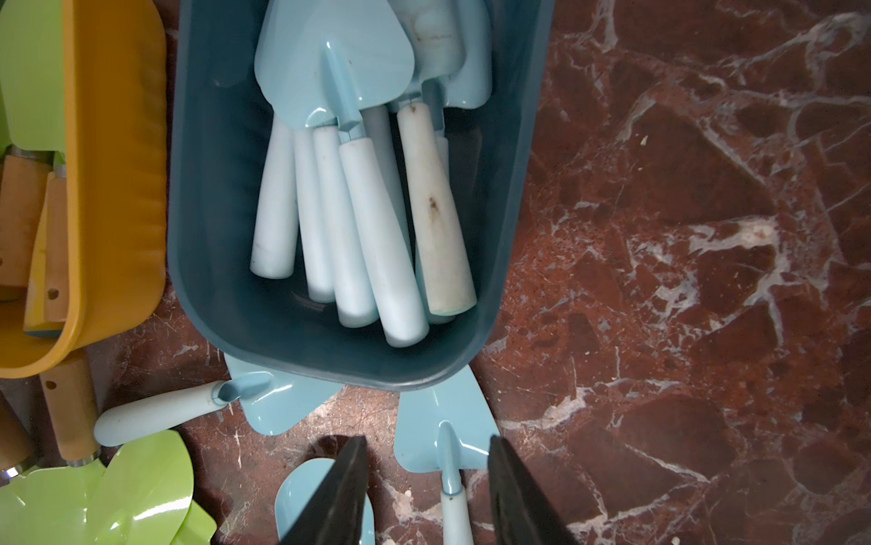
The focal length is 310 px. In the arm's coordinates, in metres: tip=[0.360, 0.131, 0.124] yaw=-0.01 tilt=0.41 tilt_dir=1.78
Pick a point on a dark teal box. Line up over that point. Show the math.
Dark teal box: pixel (212, 235)
Going straight down, the gripper lands at: (438, 381)
Offset right in the picture ≈ -0.128 m
Offset up in the picture ≈ 0.065 m
Picture right, in the arm's axes = (cos(yaw), sin(yaw)) = (cos(-0.01), sin(-0.01)) = (1.000, -0.010)
Picture up, in the arm's axes = (-sin(yaw), cos(yaw)) = (0.010, 1.000)
Move = offset right · picture right + offset up · picture up = -0.128 · (1.000, -0.010) + 0.065 · (0.010, 1.000) = (-0.127, 0.066) m
Target = tip + move = (0.360, 0.131) + (-0.127, 0.066) = (0.233, 0.197) m
Distance to move = √((-0.127)² + 0.066²) = 0.143 m
Already lined up (within 0.02 m)? 0.143 ≥ 0.02, so no
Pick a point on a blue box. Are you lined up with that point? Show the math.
Blue box: pixel (207, 198)
Going straight down, the gripper lands at: (438, 381)
Offset right in the picture ≈ -0.126 m
Offset up in the picture ≈ 0.083 m
Picture right, in the arm's axes = (cos(yaw), sin(yaw)) = (cos(-0.01), sin(-0.01)) = (1.000, -0.010)
Picture up, in the arm's axes = (-sin(yaw), cos(yaw)) = (0.010, 1.000)
Move = offset right · picture right + offset up · picture up = -0.126 · (1.000, -0.010) + 0.083 · (0.010, 1.000) = (-0.125, 0.084) m
Target = tip + move = (0.360, 0.131) + (-0.125, 0.084) = (0.235, 0.215) m
Distance to move = √((-0.125)² + 0.084²) = 0.151 m
Lined up (within 0.02 m)? 0.151 ≥ 0.02, so no
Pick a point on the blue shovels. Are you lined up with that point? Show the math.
Blue shovels: pixel (378, 235)
Going straight down, the gripper lands at: (438, 381)
Offset right in the picture ≈ -0.033 m
Offset up in the picture ≈ 0.064 m
Picture right, in the arm's axes = (cos(yaw), sin(yaw)) = (cos(-0.01), sin(-0.01)) = (1.000, -0.010)
Picture up, in the arm's axes = (-sin(yaw), cos(yaw)) = (0.010, 1.000)
Move = offset right · picture right + offset up · picture up = -0.033 · (1.000, -0.010) + 0.064 · (0.010, 1.000) = (-0.032, 0.064) m
Target = tip + move = (0.360, 0.131) + (-0.032, 0.064) = (0.328, 0.195) m
Distance to move = √((-0.032)² + 0.064²) = 0.072 m
Lined up (within 0.02 m)? 0.072 ≥ 0.02, so no
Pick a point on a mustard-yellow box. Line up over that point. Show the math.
Mustard-yellow box: pixel (118, 188)
Going straight down, the gripper lands at: (438, 381)
Offset right in the picture ≈ -0.189 m
Offset up in the picture ≈ 0.090 m
Picture right, in the arm's axes = (cos(yaw), sin(yaw)) = (cos(-0.01), sin(-0.01)) = (1.000, -0.010)
Picture up, in the arm's axes = (-sin(yaw), cos(yaw)) = (0.010, 1.000)
Move = offset right · picture right + offset up · picture up = -0.189 · (1.000, -0.010) + 0.090 · (0.010, 1.000) = (-0.188, 0.092) m
Target = tip + move = (0.360, 0.131) + (-0.188, 0.092) = (0.172, 0.223) m
Distance to move = √((-0.188)² + 0.092²) = 0.209 m
Already lined up (within 0.02 m)? 0.209 ≥ 0.02, so no
